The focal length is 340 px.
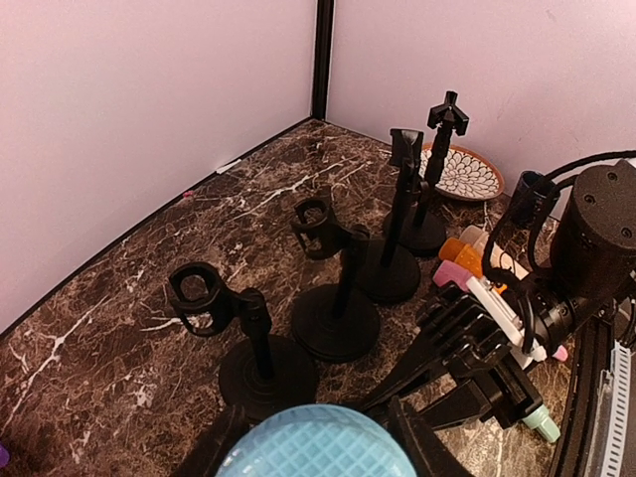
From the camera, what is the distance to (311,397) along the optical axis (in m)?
0.345

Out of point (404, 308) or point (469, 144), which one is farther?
point (469, 144)

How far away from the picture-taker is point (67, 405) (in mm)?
311

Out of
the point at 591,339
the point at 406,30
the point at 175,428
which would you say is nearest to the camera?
the point at 175,428

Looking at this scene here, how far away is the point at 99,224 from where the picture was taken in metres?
0.495

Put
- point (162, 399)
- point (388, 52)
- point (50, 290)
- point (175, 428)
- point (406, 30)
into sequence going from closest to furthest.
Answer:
1. point (175, 428)
2. point (162, 399)
3. point (50, 290)
4. point (406, 30)
5. point (388, 52)

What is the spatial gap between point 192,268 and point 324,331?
214 millimetres

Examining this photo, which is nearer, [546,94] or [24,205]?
[24,205]

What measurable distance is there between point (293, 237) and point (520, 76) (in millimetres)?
564

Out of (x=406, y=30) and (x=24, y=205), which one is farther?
(x=406, y=30)

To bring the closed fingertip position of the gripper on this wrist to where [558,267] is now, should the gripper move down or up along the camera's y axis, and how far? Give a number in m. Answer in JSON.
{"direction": "up", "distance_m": 0.037}

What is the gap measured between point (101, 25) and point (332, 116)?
669mm

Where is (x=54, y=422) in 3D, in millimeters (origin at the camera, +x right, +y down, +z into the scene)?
(-311, 222, 291)

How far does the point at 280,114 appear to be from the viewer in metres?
0.793

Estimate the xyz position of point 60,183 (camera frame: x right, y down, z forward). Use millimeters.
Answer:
(-366, -83, 403)

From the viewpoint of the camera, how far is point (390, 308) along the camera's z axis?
1.464 feet

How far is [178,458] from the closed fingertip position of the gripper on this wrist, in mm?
45

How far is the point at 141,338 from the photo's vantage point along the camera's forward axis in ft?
1.286

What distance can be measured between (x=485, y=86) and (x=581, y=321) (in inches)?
24.17

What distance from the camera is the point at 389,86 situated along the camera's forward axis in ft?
2.484

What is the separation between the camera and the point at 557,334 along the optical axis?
17.1 cm

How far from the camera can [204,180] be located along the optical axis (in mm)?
665

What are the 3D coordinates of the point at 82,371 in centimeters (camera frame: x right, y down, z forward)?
(-29.0, 16.8, 34.7)

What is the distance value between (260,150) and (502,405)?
66.9cm

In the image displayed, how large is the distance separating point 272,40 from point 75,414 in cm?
75.0

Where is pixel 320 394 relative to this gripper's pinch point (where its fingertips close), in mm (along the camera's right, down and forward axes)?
(10, 120, 267)

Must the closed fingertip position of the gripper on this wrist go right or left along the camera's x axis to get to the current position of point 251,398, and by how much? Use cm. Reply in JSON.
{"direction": "left", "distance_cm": 6.4}
